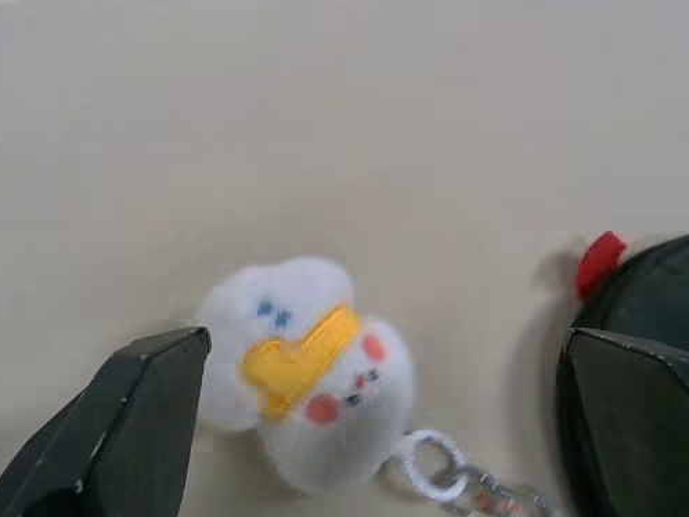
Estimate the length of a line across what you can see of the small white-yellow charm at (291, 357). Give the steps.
True span ≈ 6.7 cm
Edges: (209, 297), (398, 436)
Apparent span = √((398 − 209)² + (436 − 297)²) = 235 px
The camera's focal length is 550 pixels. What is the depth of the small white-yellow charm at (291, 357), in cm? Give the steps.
Distance = focal length × true span / apparent span = 550 × 6.7 / 235 = 15.7 cm
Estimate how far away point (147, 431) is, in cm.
7.2
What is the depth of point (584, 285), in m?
0.189
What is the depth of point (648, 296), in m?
0.185
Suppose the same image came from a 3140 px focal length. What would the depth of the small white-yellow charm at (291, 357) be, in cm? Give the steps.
Distance = focal length × true span / apparent span = 3140 × 6.7 / 235 = 89.5 cm
